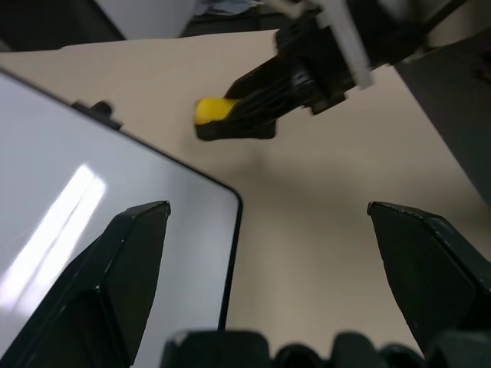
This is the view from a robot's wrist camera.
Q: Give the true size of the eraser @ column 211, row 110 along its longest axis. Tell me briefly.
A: The longest measurement of the eraser @ column 211, row 110 is around 2.8 cm.
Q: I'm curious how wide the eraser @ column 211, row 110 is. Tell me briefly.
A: The eraser @ column 211, row 110 measures 2.0 cm across.
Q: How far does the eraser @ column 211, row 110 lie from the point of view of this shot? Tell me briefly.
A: The camera is separated from the eraser @ column 211, row 110 by 23.3 cm.
